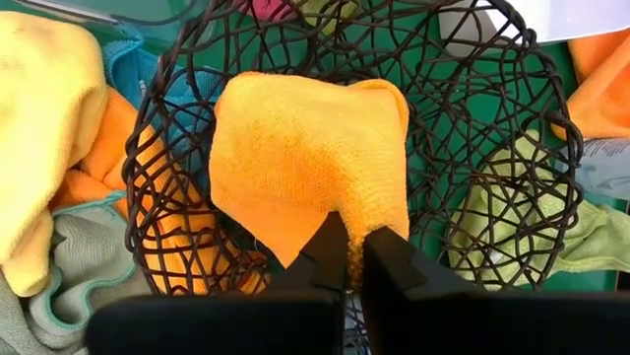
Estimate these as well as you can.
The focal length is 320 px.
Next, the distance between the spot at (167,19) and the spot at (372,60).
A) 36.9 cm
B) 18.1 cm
B) 18.1 cm
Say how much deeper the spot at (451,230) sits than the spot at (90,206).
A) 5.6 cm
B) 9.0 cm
B) 9.0 cm
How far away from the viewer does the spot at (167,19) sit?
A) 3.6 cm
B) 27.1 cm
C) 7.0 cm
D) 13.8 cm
B) 27.1 cm
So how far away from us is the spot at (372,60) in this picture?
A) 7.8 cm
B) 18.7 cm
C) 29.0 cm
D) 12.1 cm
C) 29.0 cm
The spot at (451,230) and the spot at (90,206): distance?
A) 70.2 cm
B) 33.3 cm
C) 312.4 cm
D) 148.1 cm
B) 33.3 cm
